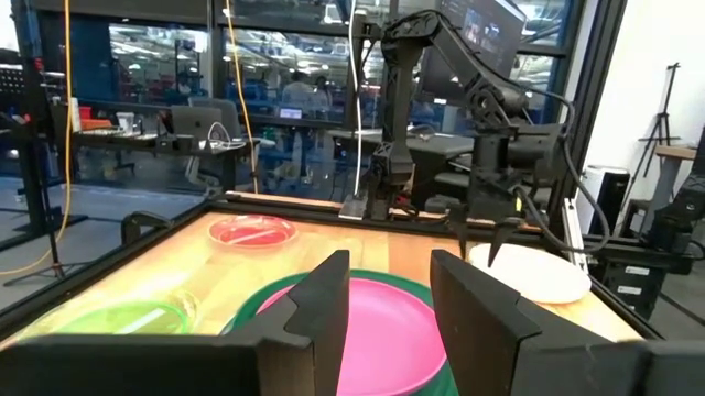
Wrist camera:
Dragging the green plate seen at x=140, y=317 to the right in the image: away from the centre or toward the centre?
toward the centre
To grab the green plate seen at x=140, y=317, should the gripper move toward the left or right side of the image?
left
